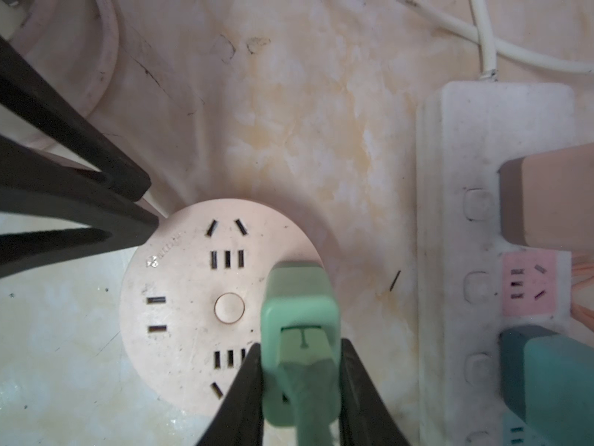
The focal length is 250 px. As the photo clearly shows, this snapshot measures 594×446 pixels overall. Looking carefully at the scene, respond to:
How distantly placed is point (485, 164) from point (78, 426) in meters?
0.257

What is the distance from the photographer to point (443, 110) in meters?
0.126

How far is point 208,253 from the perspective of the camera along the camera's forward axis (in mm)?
116

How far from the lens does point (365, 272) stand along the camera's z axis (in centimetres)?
15.4

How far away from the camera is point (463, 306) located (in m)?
0.130

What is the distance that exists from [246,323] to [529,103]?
0.174 meters

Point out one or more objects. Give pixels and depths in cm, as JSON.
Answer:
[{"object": "mint plug", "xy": [299, 305], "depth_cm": 7.6}, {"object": "round peach socket", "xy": [185, 294], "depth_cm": 11.7}]

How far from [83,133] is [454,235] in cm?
16.5

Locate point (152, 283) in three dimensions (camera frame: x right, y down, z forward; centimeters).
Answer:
(-6.5, 2.5, 11.5)

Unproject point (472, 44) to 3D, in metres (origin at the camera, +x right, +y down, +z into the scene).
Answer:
(0.108, -0.102, 0.147)

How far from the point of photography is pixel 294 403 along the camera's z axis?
6.9 cm

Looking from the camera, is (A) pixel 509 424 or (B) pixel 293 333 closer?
(B) pixel 293 333

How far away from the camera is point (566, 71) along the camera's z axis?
0.499ft

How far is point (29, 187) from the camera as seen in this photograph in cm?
6.2

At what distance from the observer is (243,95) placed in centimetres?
13.8

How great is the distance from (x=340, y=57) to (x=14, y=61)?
0.445 ft

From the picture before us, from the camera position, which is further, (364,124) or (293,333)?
(364,124)
